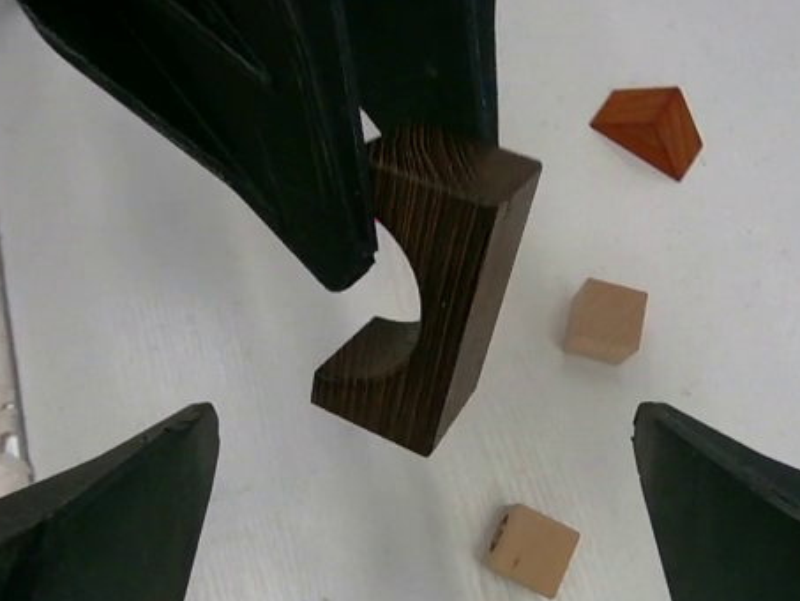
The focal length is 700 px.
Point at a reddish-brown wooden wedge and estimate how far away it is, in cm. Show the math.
Location: (649, 129)
Opposite edges: (612, 93), (700, 149)
Size in the image = √((700 − 612)² + (149 − 93)²) = 104 px
Physical size ≈ 5.6 cm
Depth = focal length × physical size ÷ size in the image = 700 × 5.6 ÷ 104 = 37.7 cm
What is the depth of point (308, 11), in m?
0.105
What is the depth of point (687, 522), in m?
0.118
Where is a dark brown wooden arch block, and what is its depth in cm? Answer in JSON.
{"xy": [442, 281], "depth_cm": 12.6}
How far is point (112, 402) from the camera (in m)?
0.319
